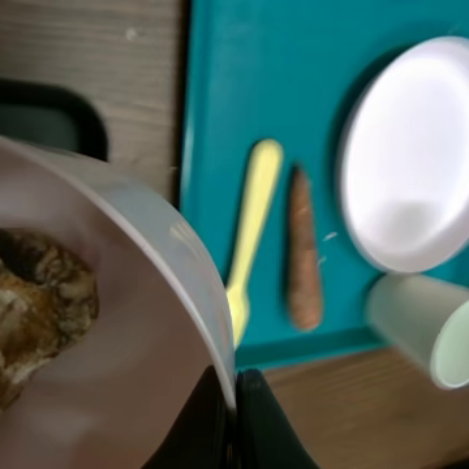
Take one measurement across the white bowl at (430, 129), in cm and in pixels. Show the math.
True size: about 18.5 cm
Edge pixels: (407, 271), (446, 37)
Apparent size = sqrt((446 - 407)^2 + (271 - 37)^2) = 237 px
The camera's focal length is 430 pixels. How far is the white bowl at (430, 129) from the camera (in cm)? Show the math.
Distance from the camera = focal length * true size / apparent size = 430 * 18.5 / 237 = 33.6 cm
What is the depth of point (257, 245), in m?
0.311
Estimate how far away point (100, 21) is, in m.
0.233
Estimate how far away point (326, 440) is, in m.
0.404
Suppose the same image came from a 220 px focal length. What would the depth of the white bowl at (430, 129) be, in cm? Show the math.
Distance from the camera = focal length * true size / apparent size = 220 * 18.5 / 237 = 17.2 cm
